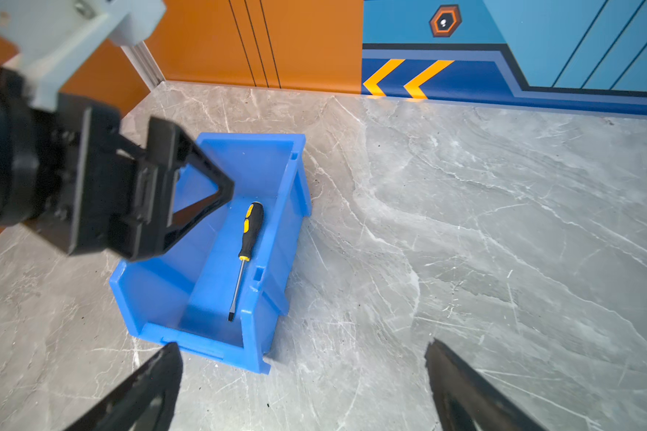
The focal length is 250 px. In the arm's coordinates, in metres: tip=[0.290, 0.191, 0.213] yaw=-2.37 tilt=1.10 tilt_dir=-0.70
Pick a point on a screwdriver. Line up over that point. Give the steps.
Screwdriver: pixel (254, 216)
Spot straight below the gripper: (337, 382)
Gap right in the image ≈ -0.101 m
Gap up in the image ≈ 0.192 m
Image right, in the arm's axes = (cos(yaw), sin(yaw)) = (cos(-2.37), sin(-2.37)) = (-0.717, -0.697)
Image up, in the arm's axes = (-sin(yaw), cos(yaw)) = (0.697, -0.717)
Move = gap right × image right + gap up × image up = -0.101 × (-0.717, -0.697) + 0.192 × (0.697, -0.717) = (0.206, -0.067) m
Goal = tip + move = (0.290, 0.191) + (0.206, -0.067) = (0.496, 0.124) m
Length of the move = √(0.206² + (-0.067)²) = 0.217 m
Lined up before the move (within 0.02 m)? 0.217 ≥ 0.02, so no
